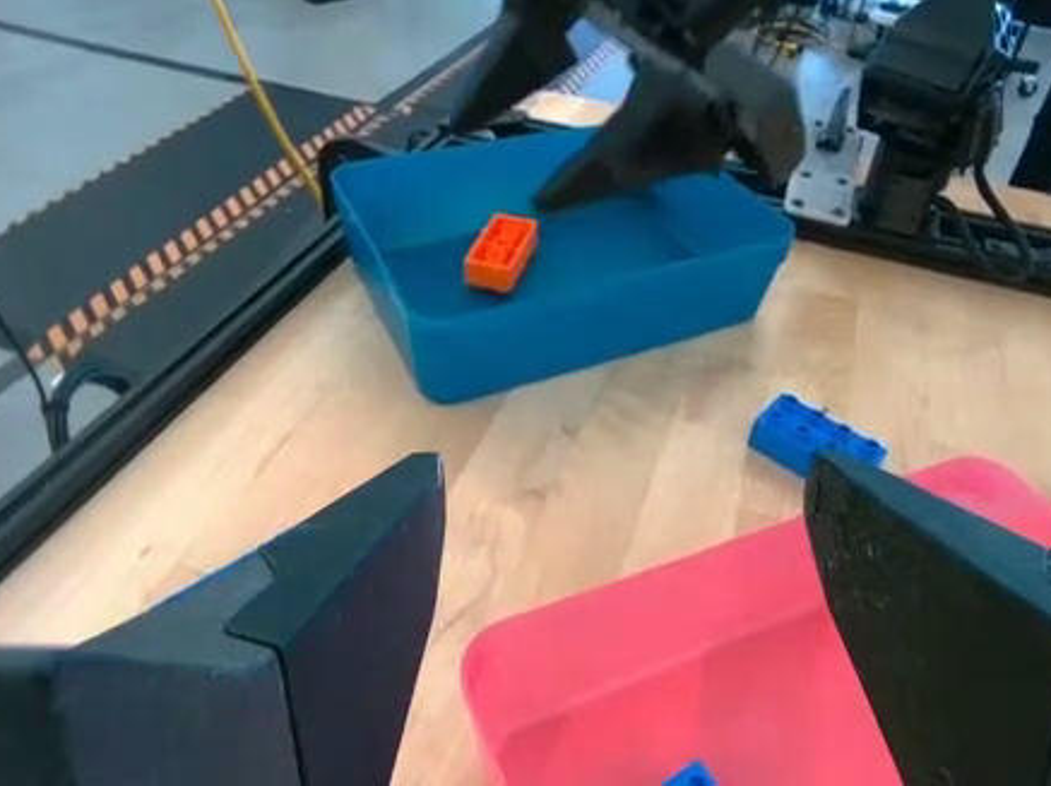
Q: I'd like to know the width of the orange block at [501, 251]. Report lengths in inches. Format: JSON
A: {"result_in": 1.6}
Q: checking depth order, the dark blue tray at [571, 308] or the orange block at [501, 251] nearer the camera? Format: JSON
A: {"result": "dark blue tray"}
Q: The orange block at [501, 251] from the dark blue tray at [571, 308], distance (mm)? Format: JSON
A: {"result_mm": 109}
